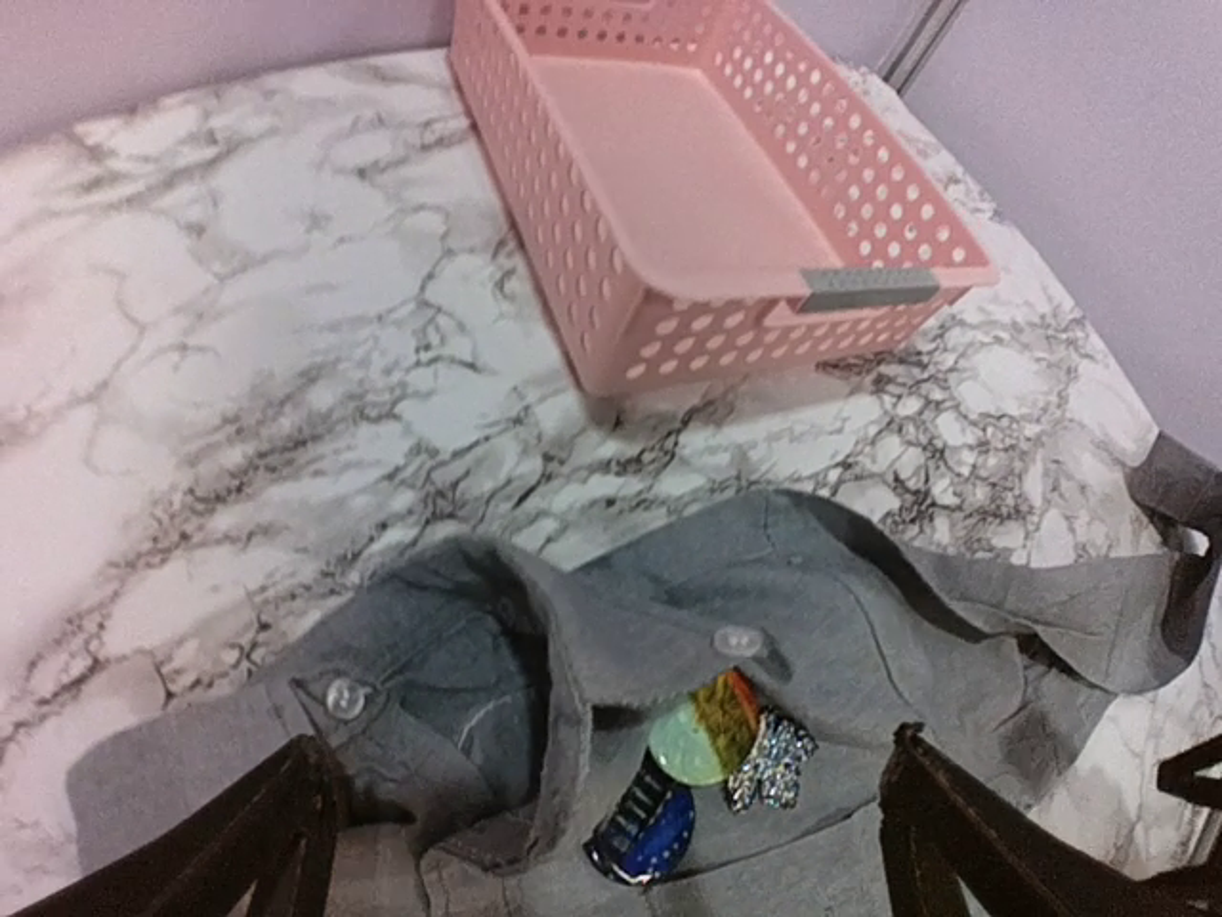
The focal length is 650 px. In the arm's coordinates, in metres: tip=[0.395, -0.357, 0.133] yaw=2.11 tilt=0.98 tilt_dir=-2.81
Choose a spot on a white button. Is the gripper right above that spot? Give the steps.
White button: pixel (346, 696)
Going straight down, the gripper lands at: (513, 783)
Error right in the picture ~ -0.050 m
Error up in the picture ~ 0.020 m
Picture right, in the arm's axes = (cos(yaw), sin(yaw)) = (cos(2.11), sin(2.11)) = (-0.513, 0.858)
Picture up, in the arm's axes = (-sin(yaw), cos(yaw)) = (-0.858, -0.513)
Move = error right * picture right + error up * picture up = -0.050 * (-0.513, 0.858) + 0.020 * (-0.858, -0.513) = (0.008, -0.053) m
Target = tip + move = (0.395, -0.357) + (0.008, -0.053) = (0.403, -0.410) m
Distance to move = sqrt(0.008**2 + (-0.053)**2) = 0.054 m
Lined up (within 0.02 m)? 0.054 >= 0.02, so no
